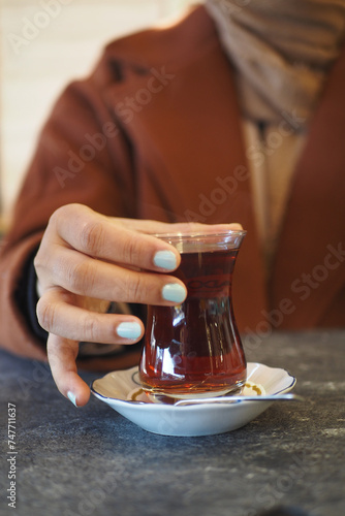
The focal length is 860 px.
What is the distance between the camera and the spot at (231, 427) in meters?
~0.472 meters
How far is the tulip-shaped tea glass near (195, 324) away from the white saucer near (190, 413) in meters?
~0.060 meters
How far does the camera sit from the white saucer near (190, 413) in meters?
~0.452 meters
